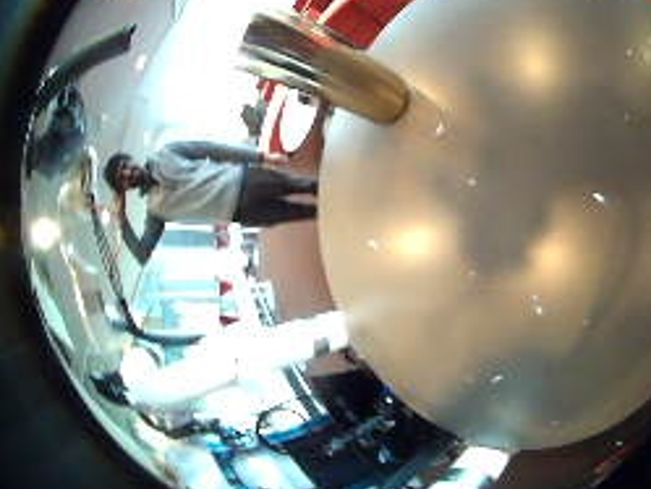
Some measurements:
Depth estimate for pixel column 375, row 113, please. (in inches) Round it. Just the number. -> 10
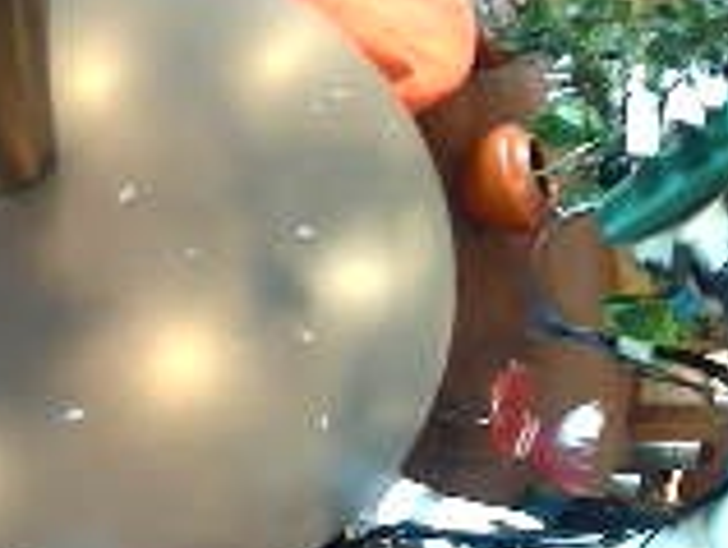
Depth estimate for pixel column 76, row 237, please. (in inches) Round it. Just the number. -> 11
